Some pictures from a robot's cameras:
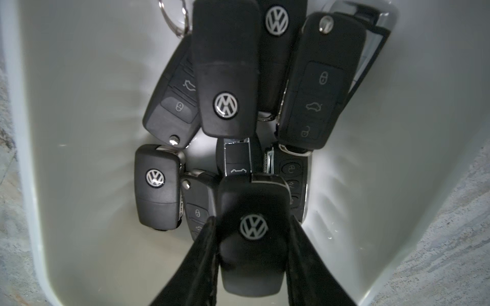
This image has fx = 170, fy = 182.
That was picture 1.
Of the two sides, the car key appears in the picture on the left.
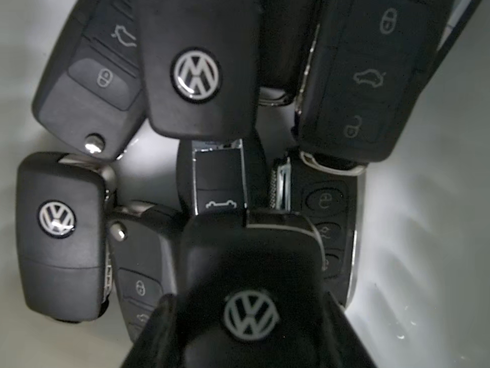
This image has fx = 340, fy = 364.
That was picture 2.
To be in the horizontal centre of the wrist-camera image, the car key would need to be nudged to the right.
